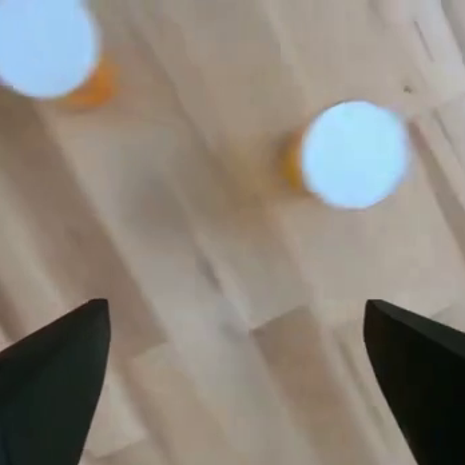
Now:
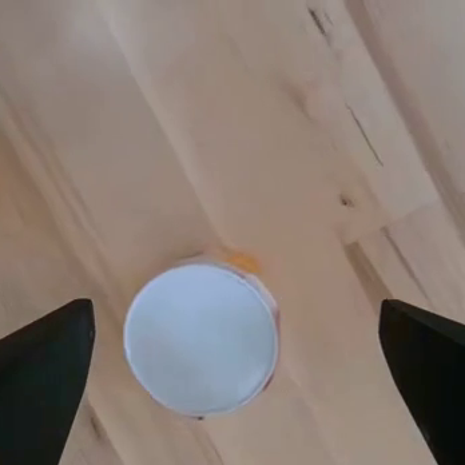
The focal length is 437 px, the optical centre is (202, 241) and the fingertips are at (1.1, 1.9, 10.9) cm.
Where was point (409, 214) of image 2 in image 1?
[453, 100]
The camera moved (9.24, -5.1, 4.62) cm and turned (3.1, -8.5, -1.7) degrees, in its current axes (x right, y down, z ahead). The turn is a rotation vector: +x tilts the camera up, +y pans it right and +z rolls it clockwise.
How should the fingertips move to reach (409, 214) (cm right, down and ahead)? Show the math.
In image 1: (453, 100)
Lens distortion: small
Corrected for the turn = (453, 100) rotated by (-3.1, 8.5, 1.7) degrees = (547, 121)
Shift in x = 547 - 409 = 138 px
Pixels from centre = 547 - 202 = 345 px
Depth = (focal length · move right - pixels from centre · move ahead) / shift = (437 · 9.24 - 345 · 4.62) / 138 = (4037.88 - 1593.9) / 138 = 2443.98 / 138 = 17.7 cm
Right of the camera = (x - centre x) · depth / focal length = (409 - 202) · 17.7 / 437 = 8.4 cm
Down from the camera = (y - centre y) · depth / focal length = (214 - 241) · 17.7 / 437 = -1.1 cm
From the fingertips = (right, down, depth) - fingertips = (8.4, -1.1, 17.7) - (1.1, 1.9, 10.9) = (7.3, -3.0, 6.8) cm
Is that point where the fingertips would close? no
